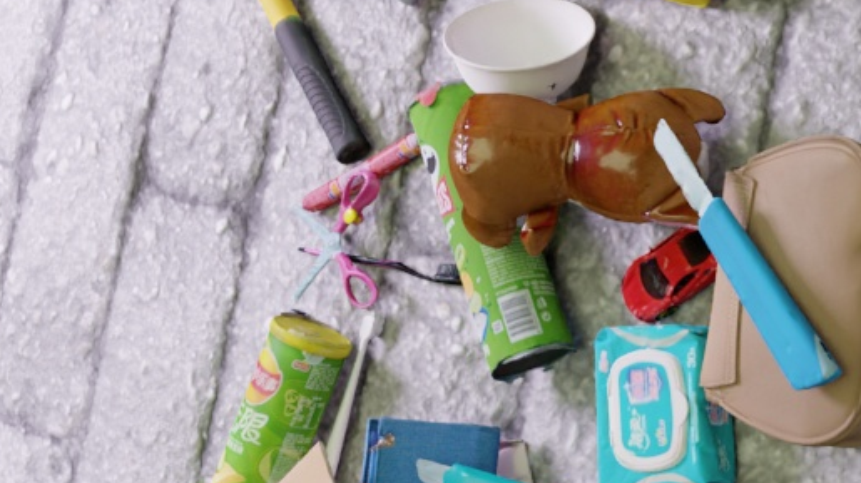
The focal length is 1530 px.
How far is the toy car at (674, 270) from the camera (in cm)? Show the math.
Endpoints: (625, 306), (708, 247)
Actual size ≈ 7.4 cm
Size in the image = √((708 - 625)² + (306 - 247)²) = 102 px
Depth = focal length · actual size / size in the image = 1530 · 7.4 / 102 = 111.0 cm
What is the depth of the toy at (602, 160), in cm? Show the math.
Endpoints: (453, 125), (723, 118)
Actual size ≈ 19.7 cm
Size in the image = √((723 - 453)² + (125 - 118)²) = 270 px
Depth = focal length · actual size / size in the image = 1530 · 19.7 / 270 = 111.6 cm
